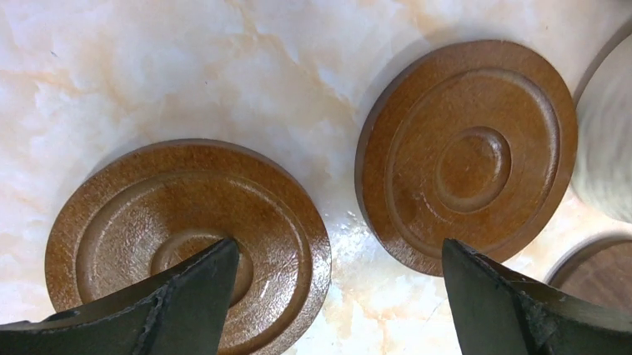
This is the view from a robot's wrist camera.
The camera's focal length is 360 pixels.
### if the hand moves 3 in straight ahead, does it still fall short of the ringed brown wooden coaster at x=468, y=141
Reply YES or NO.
NO

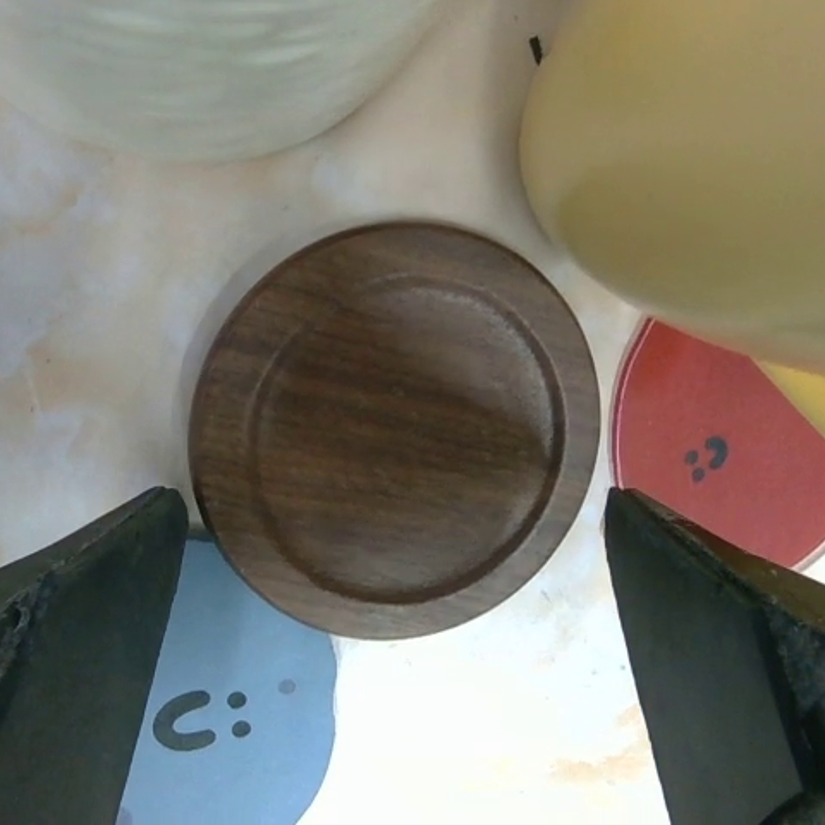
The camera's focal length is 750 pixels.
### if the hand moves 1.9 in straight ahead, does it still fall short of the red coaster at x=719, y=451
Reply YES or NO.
NO

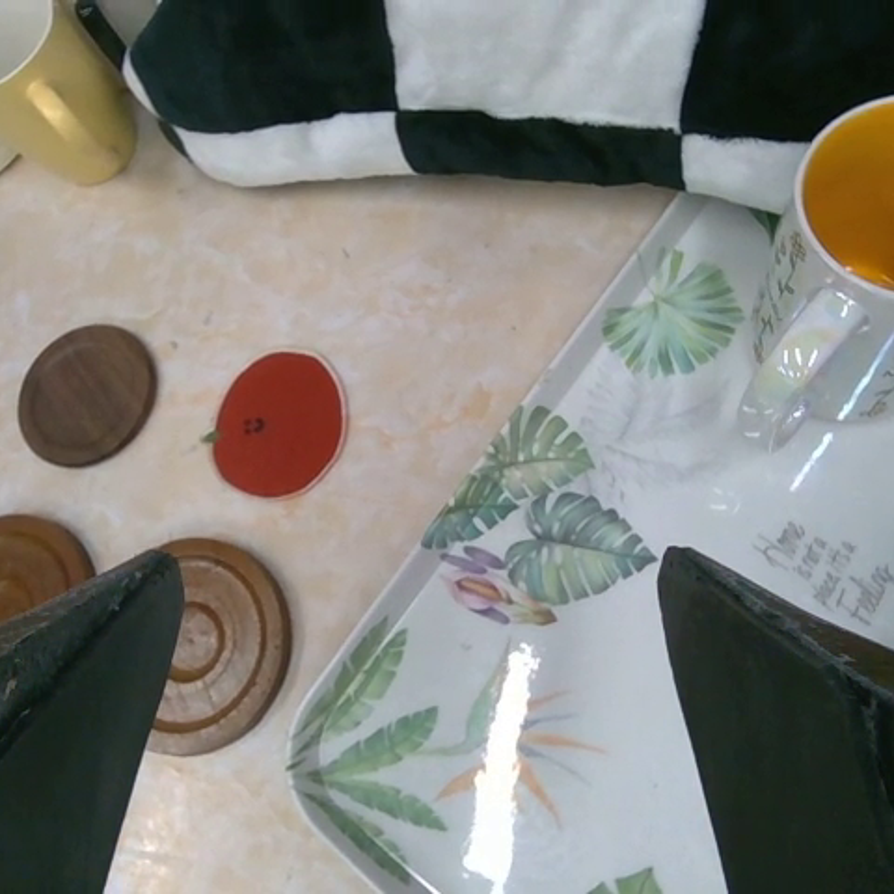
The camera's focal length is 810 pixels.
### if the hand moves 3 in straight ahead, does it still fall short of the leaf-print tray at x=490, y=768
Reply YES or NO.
NO

